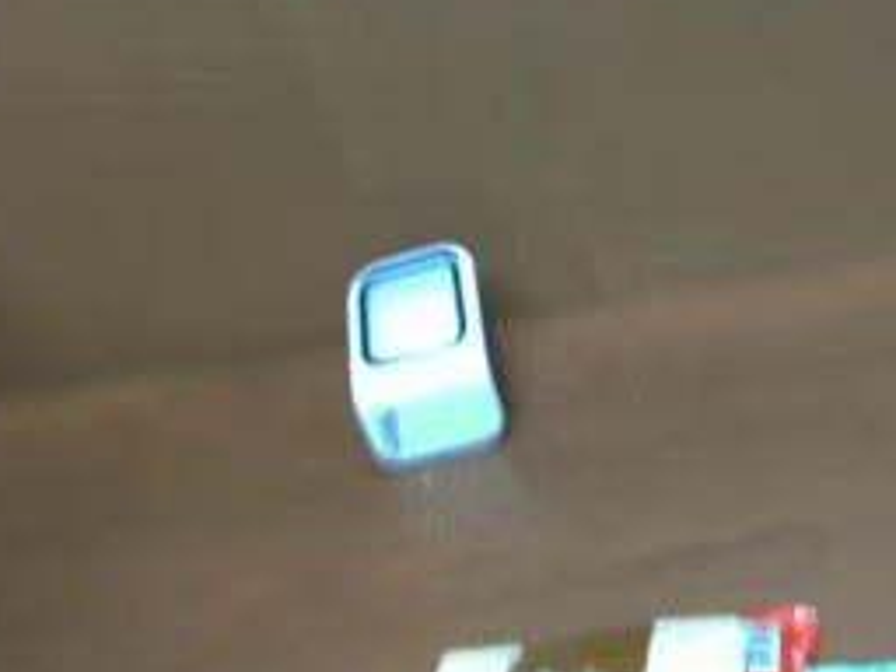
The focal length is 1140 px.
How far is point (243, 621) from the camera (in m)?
0.667
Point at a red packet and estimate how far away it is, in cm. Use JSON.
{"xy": [785, 628], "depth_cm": 53.3}
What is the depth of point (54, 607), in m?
0.735
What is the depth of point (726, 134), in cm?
73.8
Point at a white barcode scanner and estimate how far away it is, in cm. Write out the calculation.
Pixel: (421, 372)
Endpoints: (399, 258), (439, 460)
Apparent span = √((439 − 399)² + (460 − 258)²) = 206 px
Actual span ≈ 14.0 cm
Distance = focal length × actual span / apparent span = 1140 × 14.0 / 206 = 77.5 cm
